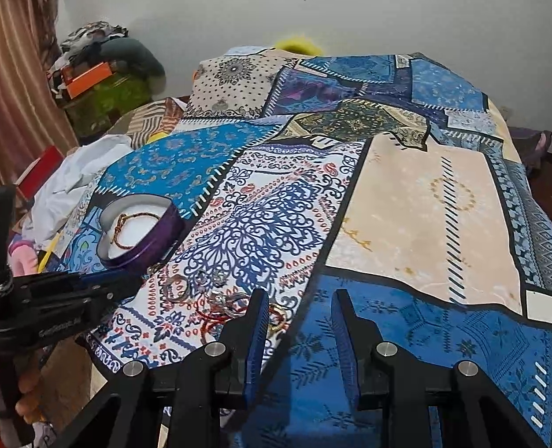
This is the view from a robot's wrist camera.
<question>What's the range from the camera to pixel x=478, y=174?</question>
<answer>Approx. 26.1 cm.</answer>
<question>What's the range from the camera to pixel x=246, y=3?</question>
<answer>Approx. 108.3 cm.</answer>
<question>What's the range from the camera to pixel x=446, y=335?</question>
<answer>Approx. 13.0 cm.</answer>
